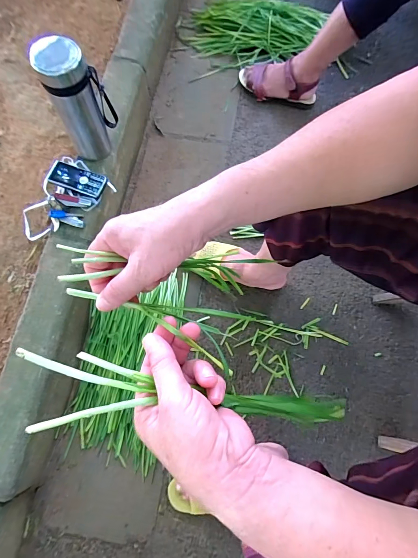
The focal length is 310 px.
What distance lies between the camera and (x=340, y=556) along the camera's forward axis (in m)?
0.188

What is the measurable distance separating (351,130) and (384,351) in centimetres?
64.0

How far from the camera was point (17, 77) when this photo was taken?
897 millimetres

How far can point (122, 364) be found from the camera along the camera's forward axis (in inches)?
27.31

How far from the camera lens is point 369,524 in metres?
0.200

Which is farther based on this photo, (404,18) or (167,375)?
(404,18)

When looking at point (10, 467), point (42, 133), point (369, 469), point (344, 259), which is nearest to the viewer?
point (369, 469)

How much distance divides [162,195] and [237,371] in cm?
51.2

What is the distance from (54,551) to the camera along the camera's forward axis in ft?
2.084

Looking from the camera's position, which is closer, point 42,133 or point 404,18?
point 42,133

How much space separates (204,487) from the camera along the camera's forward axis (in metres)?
0.200

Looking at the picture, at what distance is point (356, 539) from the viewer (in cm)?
19.3

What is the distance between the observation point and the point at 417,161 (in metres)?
0.262

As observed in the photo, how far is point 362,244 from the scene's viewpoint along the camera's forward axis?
1.326 ft

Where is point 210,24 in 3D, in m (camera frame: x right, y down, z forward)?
(0.005, -0.843, 1.031)

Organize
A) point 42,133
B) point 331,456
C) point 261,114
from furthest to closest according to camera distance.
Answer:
point 261,114, point 42,133, point 331,456

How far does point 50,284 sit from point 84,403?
282 mm

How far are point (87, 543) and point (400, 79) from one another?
90.6 cm

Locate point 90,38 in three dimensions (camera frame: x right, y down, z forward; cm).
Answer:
(-36.8, -74.7, 96.4)

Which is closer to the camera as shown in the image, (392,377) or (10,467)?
(10,467)

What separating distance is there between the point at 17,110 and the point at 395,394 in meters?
1.212

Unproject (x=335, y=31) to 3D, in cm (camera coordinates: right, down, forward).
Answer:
(31.0, -60.6, 76.1)

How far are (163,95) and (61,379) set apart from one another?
85.3cm
